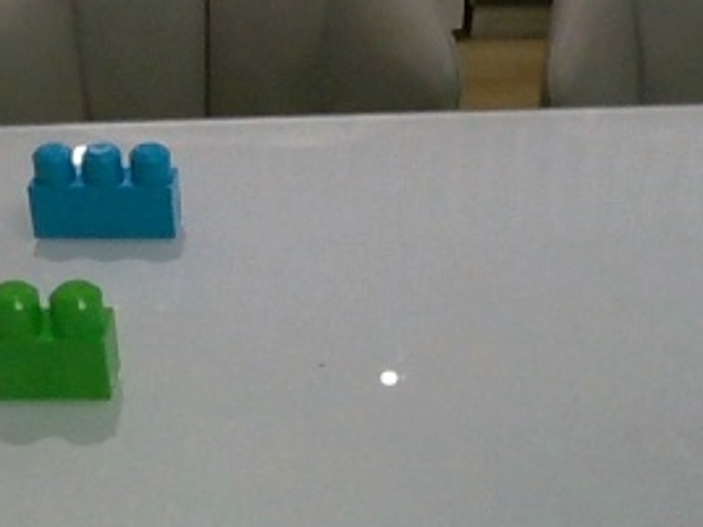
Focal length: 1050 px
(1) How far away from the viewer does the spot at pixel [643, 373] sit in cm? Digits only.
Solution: 57.7
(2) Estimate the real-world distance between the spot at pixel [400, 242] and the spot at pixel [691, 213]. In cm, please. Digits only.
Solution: 20.9
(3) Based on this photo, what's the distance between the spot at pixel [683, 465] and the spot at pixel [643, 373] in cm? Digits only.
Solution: 7.6
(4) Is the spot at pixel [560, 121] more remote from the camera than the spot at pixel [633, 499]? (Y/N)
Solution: Y
